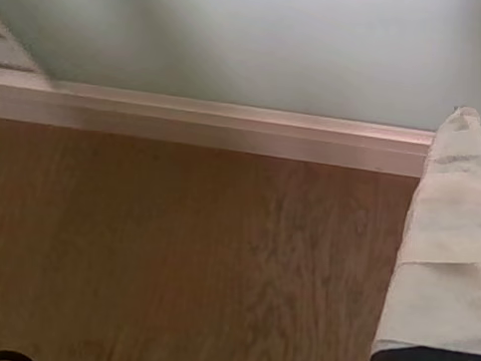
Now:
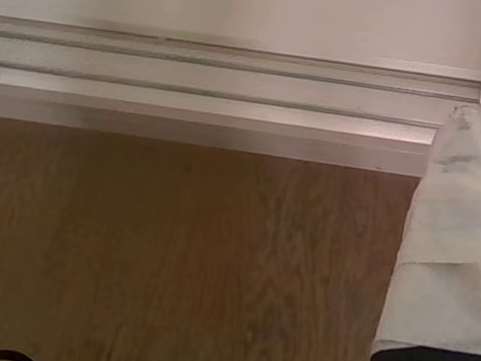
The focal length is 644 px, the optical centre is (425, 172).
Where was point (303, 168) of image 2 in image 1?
[303, 168]
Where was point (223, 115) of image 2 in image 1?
[223, 116]
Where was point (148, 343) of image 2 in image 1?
[149, 344]
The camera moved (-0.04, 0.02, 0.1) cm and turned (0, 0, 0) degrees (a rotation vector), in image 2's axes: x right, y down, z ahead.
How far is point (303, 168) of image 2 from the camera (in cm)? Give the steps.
Match in image 1: (303, 168)
Lens distortion: small
Corrected for the turn = (303, 168) rotated by (0, 0, 0) degrees = (303, 168)
Shift in x = 303 - 303 = 0 px, too small to triangulate
Depth: about 73.0 cm
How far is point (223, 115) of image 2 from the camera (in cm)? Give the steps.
Match in image 1: (223, 116)
Lens distortion: small
Corrected for the turn = (223, 116) rotated by (0, 0, 0) degrees = (223, 116)
Shift in y = 116 - 115 = 1 px, too small to triangulate
Depth: about 68.4 cm
